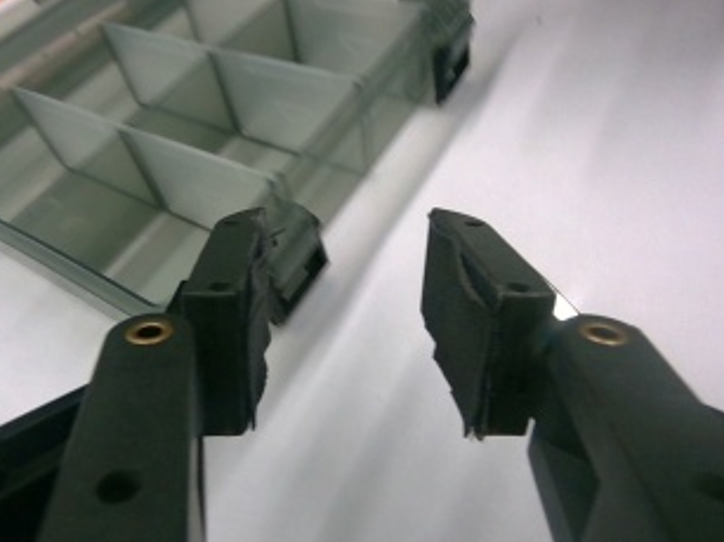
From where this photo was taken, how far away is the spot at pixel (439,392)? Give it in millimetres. 145
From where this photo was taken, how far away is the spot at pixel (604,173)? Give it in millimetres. 192
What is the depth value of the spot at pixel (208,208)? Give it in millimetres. 174
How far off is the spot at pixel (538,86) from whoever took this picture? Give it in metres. 0.225
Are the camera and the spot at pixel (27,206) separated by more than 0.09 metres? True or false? true
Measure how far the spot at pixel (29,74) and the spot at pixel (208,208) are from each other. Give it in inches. 3.8
